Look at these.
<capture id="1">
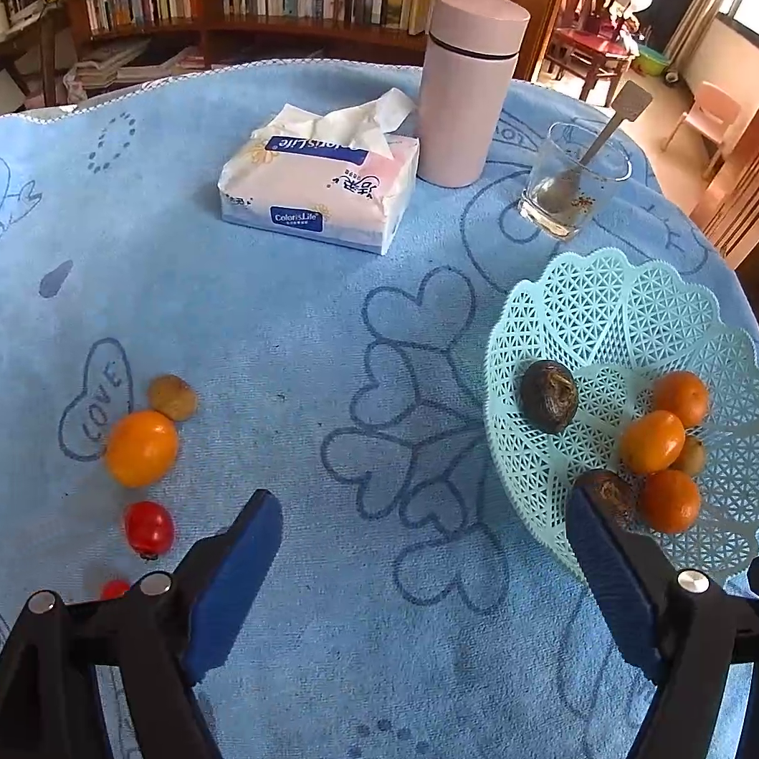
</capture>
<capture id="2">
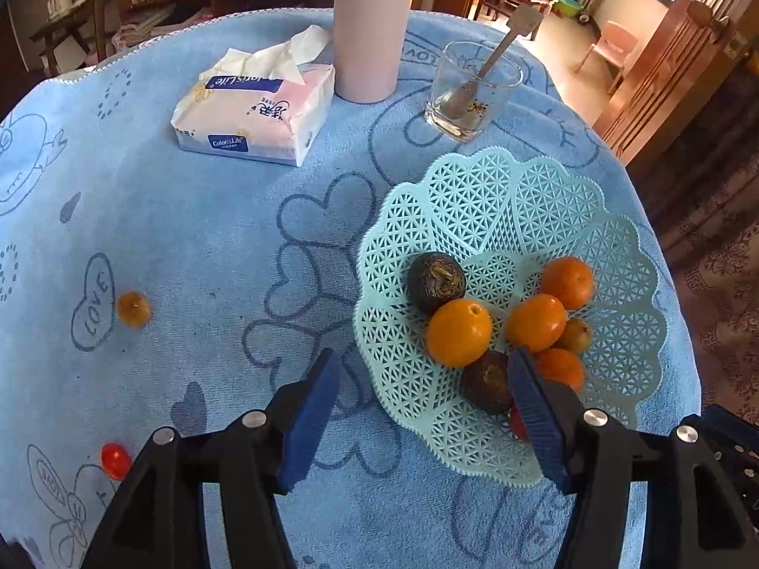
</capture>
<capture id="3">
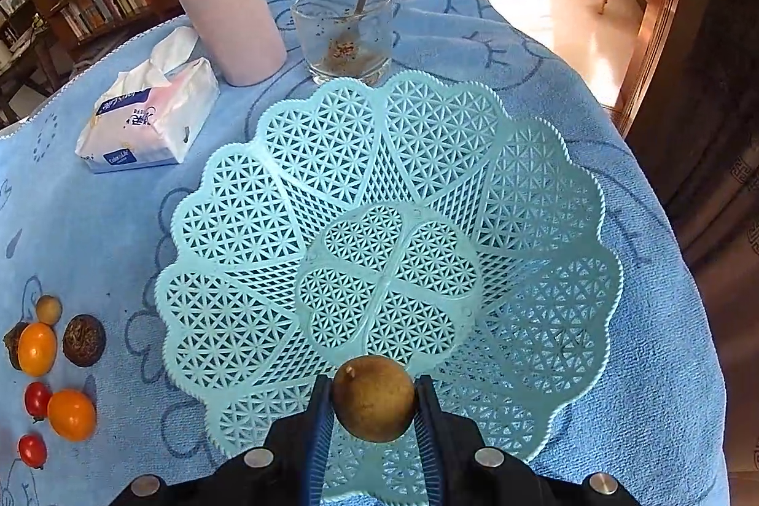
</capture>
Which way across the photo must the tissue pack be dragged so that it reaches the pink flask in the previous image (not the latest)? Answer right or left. right
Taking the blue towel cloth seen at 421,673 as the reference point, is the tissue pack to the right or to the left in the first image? left
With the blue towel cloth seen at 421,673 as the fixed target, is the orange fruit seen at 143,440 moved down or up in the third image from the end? down
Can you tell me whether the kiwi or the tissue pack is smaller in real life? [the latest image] the kiwi
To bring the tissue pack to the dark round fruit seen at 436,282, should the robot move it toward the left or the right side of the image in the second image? right
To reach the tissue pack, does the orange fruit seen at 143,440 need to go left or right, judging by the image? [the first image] right
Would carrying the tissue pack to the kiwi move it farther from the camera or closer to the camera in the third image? closer
